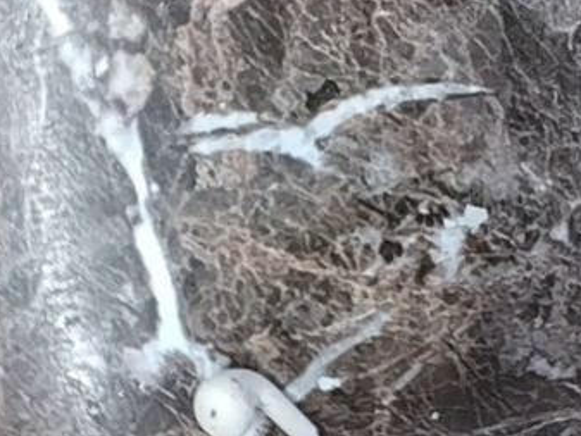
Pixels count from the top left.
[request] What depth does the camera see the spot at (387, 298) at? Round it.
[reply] Approximately 14 cm.
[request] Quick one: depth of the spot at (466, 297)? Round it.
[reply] Approximately 14 cm.
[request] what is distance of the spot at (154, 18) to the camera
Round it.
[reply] Approximately 13 cm.
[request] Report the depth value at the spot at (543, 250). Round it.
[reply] Approximately 14 cm.
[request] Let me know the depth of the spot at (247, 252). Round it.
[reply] Approximately 14 cm.
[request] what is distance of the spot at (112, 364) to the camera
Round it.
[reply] Approximately 14 cm.
